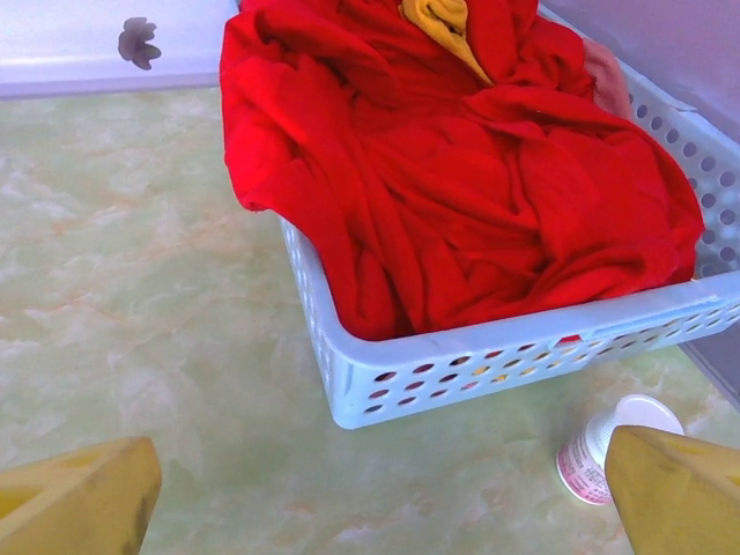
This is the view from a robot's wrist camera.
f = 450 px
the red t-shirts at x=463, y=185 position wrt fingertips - 0.038 meters right, 0.025 meters up and 0.131 meters forward.
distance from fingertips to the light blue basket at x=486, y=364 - 0.099 meters.
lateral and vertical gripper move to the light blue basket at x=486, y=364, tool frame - 0.044 meters right and 0.036 meters down.
